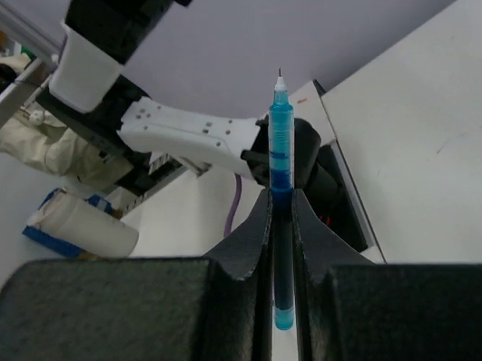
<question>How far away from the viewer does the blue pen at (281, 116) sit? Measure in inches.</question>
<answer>5.1</answer>
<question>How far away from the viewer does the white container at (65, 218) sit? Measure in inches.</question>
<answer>26.2</answer>
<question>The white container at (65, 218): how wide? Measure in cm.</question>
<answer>8.1</answer>
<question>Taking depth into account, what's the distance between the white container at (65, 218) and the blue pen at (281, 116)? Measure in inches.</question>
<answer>27.3</answer>
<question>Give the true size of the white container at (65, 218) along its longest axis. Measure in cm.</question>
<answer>18.7</answer>
